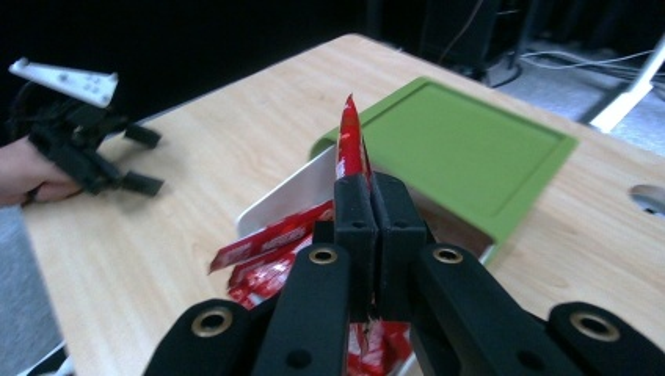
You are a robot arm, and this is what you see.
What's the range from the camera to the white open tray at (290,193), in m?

I'd say 0.253 m.

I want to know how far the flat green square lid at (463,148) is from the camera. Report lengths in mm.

Close to 244 mm.

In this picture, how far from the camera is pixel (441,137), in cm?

Somewhere near 25.4 cm.

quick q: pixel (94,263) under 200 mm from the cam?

No.

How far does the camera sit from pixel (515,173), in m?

Around 0.224 m.

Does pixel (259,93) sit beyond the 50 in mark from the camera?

No.

